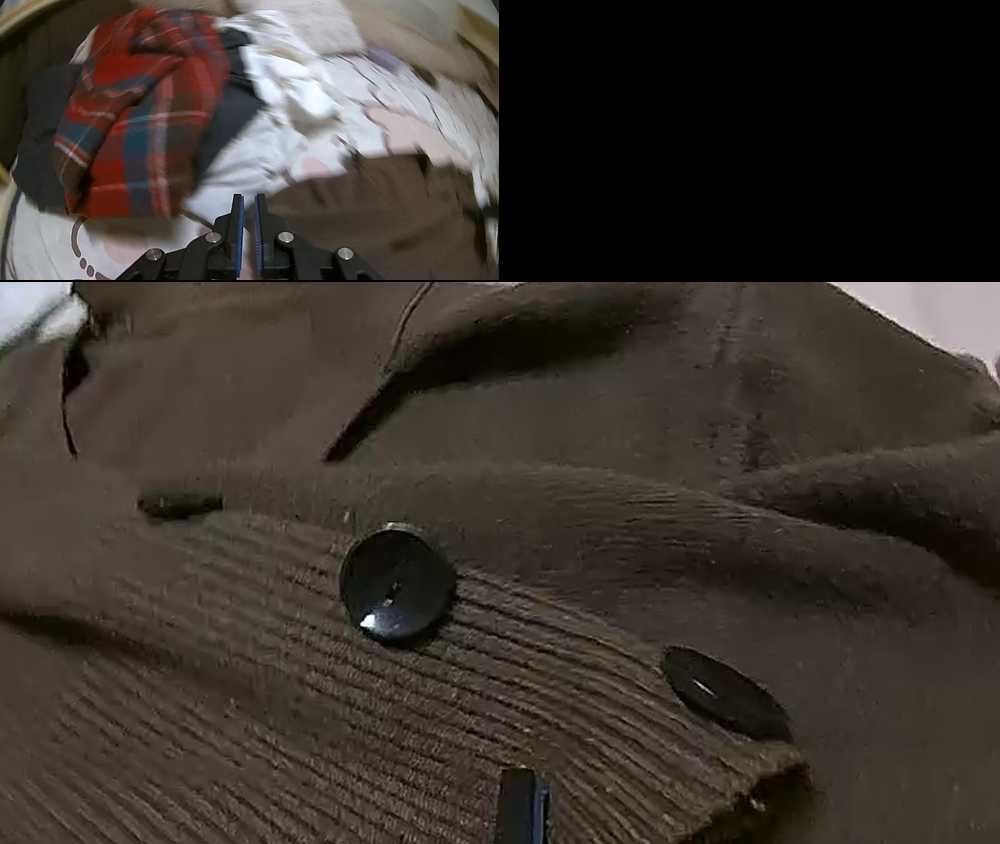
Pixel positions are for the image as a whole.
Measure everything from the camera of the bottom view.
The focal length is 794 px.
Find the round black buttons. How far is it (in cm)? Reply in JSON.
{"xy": [399, 582], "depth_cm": 12.6}
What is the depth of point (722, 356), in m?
0.134
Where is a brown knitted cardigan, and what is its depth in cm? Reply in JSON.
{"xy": [554, 429], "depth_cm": 15.3}
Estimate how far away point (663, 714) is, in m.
0.108
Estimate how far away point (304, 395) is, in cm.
18.9
